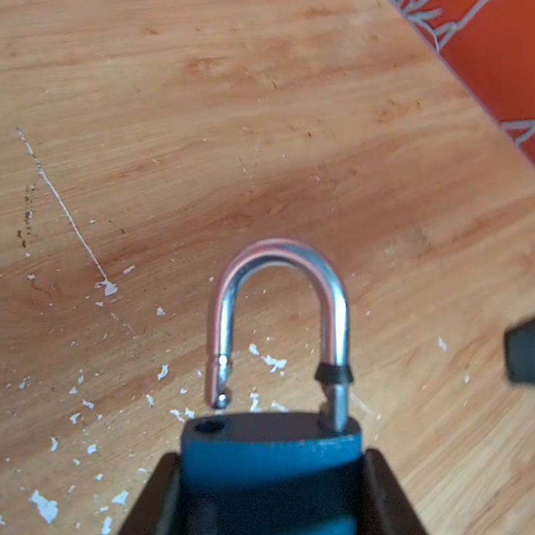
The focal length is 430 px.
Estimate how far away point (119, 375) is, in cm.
31.8
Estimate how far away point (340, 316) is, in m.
0.093
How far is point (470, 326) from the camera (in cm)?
42.2
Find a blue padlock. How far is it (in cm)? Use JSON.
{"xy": [267, 468], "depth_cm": 8.4}
